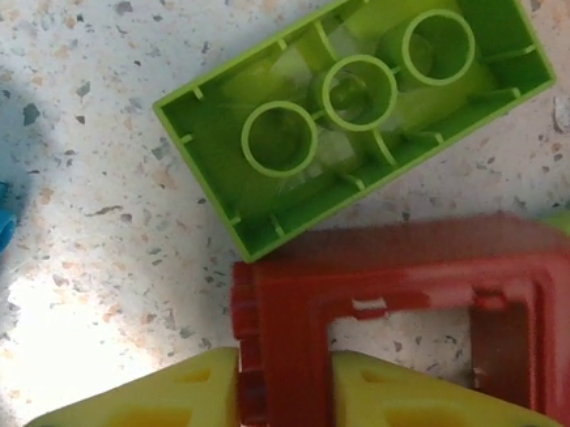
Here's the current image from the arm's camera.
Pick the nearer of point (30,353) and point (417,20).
Point (417,20).
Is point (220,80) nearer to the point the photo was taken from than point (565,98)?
Yep.
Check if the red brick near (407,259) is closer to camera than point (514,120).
Yep.
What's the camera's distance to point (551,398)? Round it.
Approximately 3 inches.
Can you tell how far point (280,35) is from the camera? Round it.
Approximately 3 inches.
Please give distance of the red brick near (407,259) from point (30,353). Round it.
Approximately 3 inches.
